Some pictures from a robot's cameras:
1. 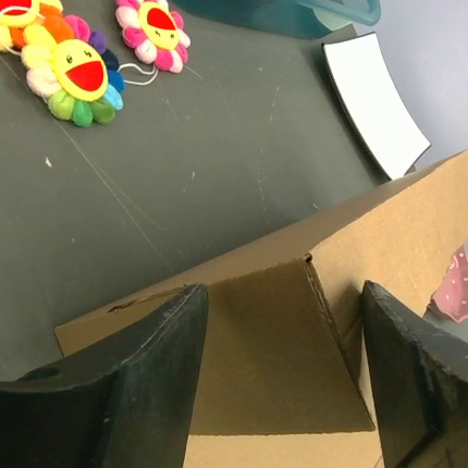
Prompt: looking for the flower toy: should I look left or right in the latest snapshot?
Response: left

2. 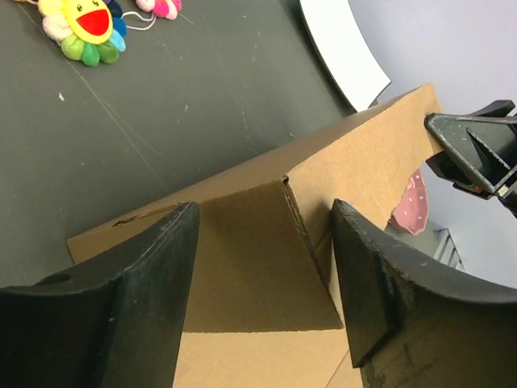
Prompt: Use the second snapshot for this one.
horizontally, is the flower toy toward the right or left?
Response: left

